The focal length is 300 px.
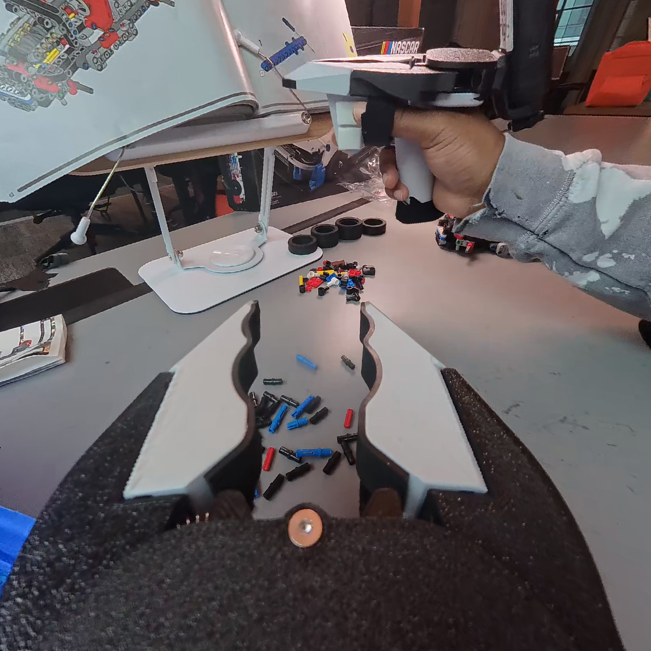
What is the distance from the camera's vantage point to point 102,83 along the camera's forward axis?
0.23m

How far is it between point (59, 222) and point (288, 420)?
345.2 cm

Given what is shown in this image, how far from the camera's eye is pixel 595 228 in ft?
0.75

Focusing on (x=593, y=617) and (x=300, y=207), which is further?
(x=300, y=207)

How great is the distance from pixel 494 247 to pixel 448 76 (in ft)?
0.92

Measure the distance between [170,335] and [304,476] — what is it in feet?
0.68

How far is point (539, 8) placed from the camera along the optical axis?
190mm

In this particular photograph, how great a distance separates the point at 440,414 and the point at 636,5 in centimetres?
736.7

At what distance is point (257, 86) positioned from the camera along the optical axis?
304 millimetres

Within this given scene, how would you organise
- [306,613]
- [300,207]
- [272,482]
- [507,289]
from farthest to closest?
[300,207] → [507,289] → [272,482] → [306,613]

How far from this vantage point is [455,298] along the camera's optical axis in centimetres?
34.7

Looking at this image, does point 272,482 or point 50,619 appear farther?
point 272,482

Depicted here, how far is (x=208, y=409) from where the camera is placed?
0.08 metres

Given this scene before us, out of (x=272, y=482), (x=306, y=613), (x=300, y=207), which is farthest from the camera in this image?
(x=300, y=207)

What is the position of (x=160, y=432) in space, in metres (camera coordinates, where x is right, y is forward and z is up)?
(-0.040, 0.071, -0.026)

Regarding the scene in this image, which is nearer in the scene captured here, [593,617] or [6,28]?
[593,617]

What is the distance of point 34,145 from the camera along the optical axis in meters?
0.22

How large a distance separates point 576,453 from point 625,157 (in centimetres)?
86.7

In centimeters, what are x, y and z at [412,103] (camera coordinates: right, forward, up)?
(6.1, 21.9, 15.6)

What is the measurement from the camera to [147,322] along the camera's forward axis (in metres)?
0.32

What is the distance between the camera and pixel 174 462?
0.06 metres

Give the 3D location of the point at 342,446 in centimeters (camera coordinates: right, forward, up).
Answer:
(1.1, 20.2, -8.4)

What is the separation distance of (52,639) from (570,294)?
1.478ft
